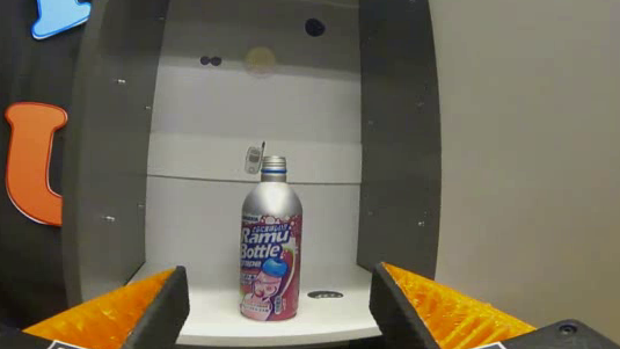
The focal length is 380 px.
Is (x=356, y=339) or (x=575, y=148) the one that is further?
(x=356, y=339)

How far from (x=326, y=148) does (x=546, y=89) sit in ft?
1.323

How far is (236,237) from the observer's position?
576mm

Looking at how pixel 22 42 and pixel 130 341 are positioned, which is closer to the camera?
pixel 130 341

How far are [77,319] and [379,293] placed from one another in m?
0.118

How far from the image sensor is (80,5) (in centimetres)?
68.7

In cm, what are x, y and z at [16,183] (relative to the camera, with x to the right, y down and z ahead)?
(-61.3, 5.9, 61.1)

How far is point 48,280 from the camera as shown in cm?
61.6

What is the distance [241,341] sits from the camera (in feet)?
1.049

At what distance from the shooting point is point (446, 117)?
0.366m

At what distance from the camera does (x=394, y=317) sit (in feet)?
0.428

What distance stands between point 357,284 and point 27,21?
37.63 inches

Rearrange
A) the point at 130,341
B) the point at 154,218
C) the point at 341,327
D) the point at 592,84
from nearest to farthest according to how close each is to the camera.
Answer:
the point at 130,341
the point at 592,84
the point at 341,327
the point at 154,218

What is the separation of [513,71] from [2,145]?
0.902 metres

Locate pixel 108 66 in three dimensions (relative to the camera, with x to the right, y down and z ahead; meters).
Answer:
(-0.192, -0.109, 0.301)

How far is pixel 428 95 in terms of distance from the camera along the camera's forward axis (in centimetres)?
40.2

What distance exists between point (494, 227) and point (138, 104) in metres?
0.445

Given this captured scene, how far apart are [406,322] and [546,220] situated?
0.604 ft

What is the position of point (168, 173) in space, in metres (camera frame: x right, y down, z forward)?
(-0.218, 0.004, 0.549)

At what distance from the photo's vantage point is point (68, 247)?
0.262m

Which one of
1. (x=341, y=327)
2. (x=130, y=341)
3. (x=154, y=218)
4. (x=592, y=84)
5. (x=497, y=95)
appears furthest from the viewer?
(x=154, y=218)

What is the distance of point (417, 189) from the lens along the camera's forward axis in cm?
43.1

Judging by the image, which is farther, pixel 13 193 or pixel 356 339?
pixel 13 193
